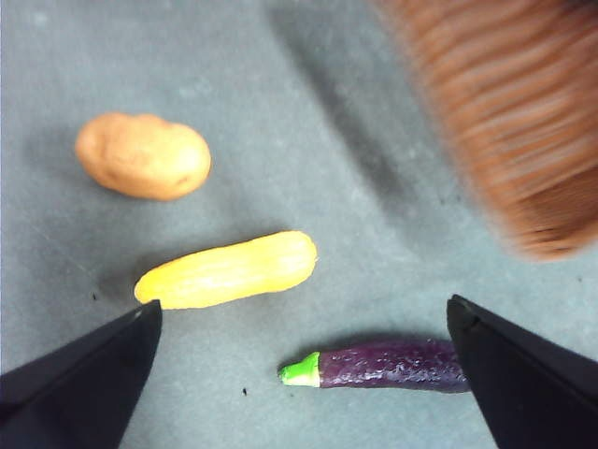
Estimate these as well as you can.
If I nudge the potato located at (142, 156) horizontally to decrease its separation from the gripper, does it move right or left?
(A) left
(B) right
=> (B)
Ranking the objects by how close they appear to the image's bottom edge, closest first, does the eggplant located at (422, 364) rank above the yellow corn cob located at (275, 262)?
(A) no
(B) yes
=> (B)
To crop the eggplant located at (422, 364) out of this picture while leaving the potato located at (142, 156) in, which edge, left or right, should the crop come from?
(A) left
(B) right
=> (B)
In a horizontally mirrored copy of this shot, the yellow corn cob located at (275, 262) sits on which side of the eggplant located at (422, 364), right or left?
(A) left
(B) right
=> (B)
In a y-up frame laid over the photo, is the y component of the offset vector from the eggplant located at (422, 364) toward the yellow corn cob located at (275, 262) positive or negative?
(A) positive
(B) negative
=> (A)
